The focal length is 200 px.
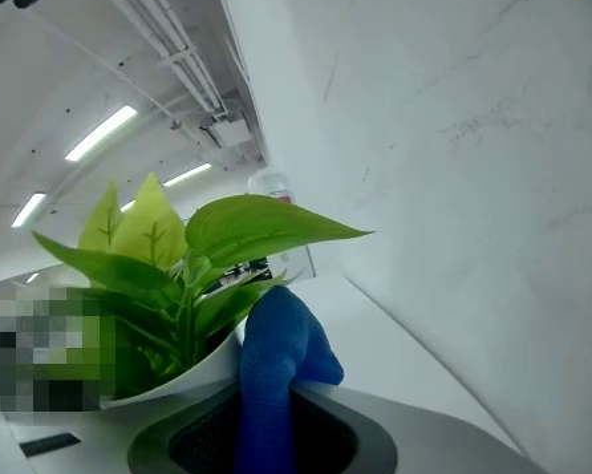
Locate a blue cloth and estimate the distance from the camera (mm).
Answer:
[276,337], 84 mm

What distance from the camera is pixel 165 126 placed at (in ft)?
10.043

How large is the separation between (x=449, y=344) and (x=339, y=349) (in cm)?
11.8

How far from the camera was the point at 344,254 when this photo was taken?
0.462m

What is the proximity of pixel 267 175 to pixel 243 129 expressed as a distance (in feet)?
8.557

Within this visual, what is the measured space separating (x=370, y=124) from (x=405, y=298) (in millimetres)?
186

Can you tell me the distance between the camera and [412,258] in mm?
184

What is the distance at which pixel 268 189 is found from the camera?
137.4cm

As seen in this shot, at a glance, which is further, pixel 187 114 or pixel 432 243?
pixel 187 114

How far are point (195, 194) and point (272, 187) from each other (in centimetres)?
415.5

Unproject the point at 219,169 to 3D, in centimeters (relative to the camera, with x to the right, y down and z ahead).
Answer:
(-185.8, -174.3, 480.8)

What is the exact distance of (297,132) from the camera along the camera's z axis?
0.558 meters

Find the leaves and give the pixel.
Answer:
(250,223)

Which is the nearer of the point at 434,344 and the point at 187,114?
the point at 434,344

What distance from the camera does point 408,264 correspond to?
0.194 meters

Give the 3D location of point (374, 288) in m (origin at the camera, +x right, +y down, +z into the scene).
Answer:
(0.127, 0.078, 0.304)

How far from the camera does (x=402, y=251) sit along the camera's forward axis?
0.200 m

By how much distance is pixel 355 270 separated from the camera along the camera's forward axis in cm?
39.9

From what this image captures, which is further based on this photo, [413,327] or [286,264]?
[286,264]
